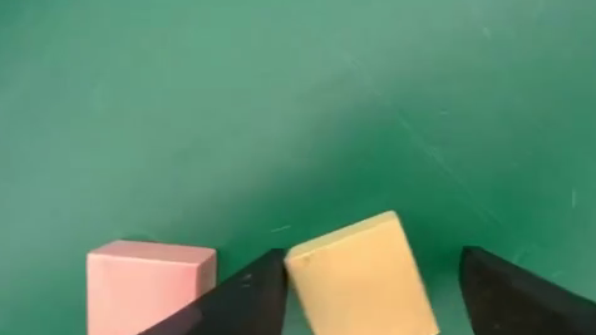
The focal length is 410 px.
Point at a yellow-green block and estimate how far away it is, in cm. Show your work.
Position in the image: (363, 292)
Opposite edges: (304, 313), (418, 271)
Apparent size = sqrt((418 - 304)^2 + (313 - 271)^2) = 121 px
Physical size: about 2.8 cm
Depth = focal length * physical size / apparent size = 410 * 2.8 / 121 = 9.5 cm
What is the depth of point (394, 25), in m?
0.110
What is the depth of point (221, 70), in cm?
11.5
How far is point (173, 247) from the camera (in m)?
0.118
